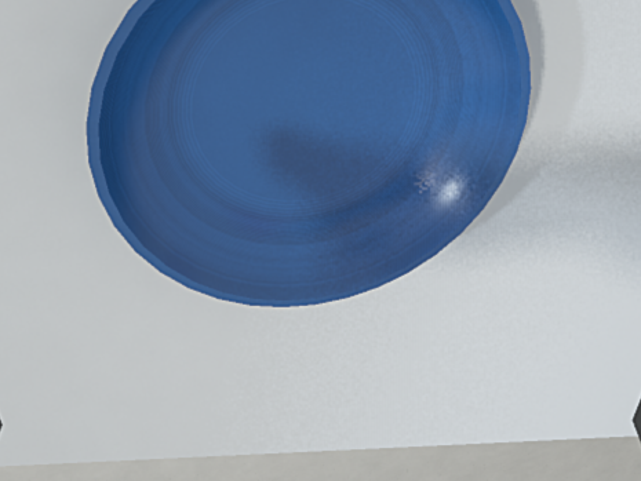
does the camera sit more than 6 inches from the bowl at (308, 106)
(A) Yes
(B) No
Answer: (A) Yes
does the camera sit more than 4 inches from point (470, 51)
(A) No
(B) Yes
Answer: (B) Yes
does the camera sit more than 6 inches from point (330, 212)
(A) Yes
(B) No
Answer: (A) Yes
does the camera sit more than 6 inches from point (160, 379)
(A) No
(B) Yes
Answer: (B) Yes
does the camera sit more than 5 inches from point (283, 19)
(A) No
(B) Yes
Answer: (B) Yes
